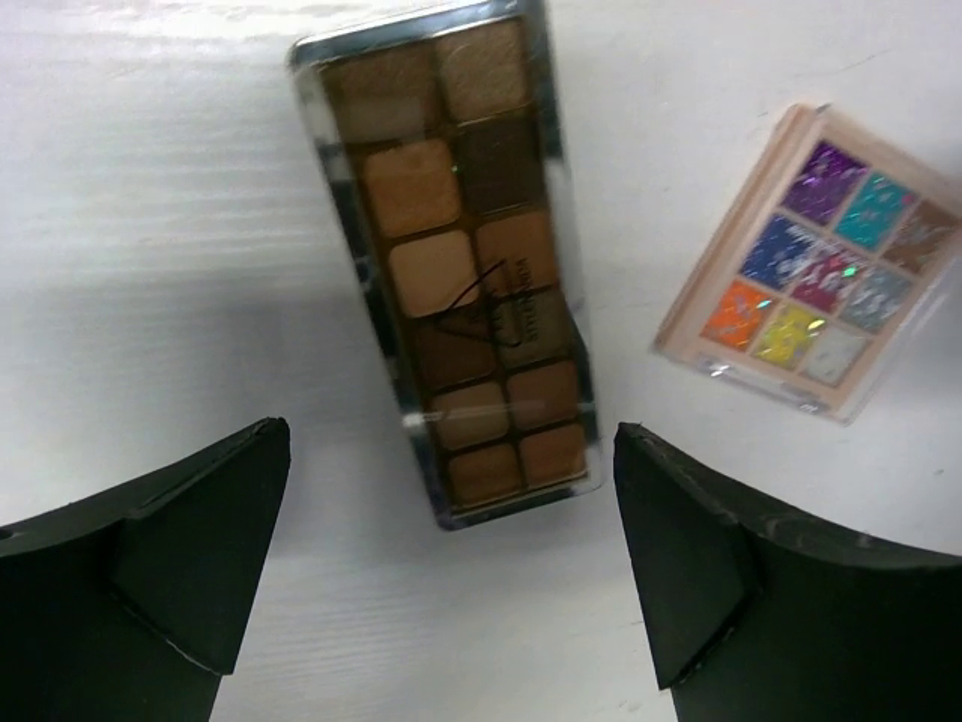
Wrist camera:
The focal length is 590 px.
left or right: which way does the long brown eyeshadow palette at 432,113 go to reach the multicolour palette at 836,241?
right

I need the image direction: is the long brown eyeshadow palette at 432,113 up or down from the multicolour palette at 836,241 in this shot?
up

